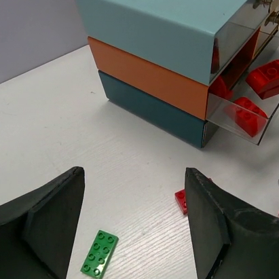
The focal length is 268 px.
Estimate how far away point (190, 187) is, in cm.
13.0
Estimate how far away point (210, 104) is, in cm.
37.1
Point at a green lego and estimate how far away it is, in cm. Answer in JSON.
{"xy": [99, 254], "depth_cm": 39.1}
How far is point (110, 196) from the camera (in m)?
0.45
